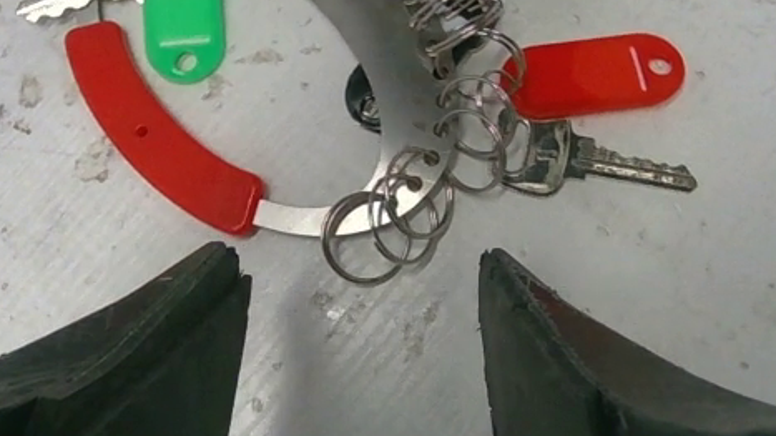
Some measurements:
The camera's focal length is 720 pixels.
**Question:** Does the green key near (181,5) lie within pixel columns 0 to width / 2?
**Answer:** Yes

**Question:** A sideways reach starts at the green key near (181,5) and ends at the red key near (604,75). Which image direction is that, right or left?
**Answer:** Right

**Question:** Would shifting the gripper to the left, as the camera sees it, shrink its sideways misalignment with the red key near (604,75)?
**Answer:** No

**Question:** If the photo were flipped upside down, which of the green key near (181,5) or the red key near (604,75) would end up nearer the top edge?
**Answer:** The red key

